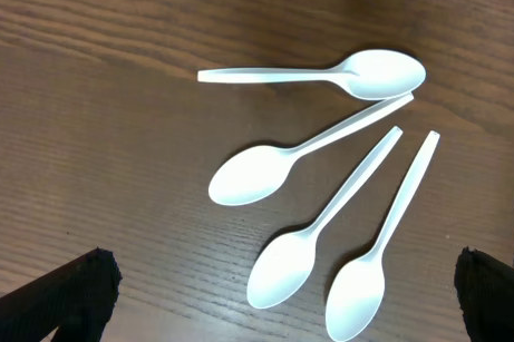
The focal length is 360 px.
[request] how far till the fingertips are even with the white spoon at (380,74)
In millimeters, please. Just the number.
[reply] 194
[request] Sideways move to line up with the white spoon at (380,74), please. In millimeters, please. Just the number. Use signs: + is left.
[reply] -74
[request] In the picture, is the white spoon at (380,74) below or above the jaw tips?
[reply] above
